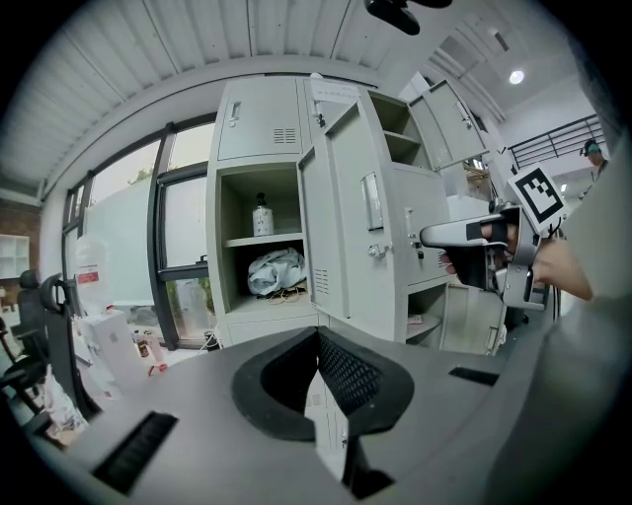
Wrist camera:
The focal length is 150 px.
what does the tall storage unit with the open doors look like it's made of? It looks like painted sheet metal.
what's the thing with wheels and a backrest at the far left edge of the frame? It looks like a black office chair.
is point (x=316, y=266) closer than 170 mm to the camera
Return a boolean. false
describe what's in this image A fisheye view from a gripper shows a grey locker cabinet with some doors open, large windows on the left, and a hand on the right holding a device with a black-and-white square marker.
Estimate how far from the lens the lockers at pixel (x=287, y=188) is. 547 mm
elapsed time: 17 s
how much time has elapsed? 17 s have elapsed.
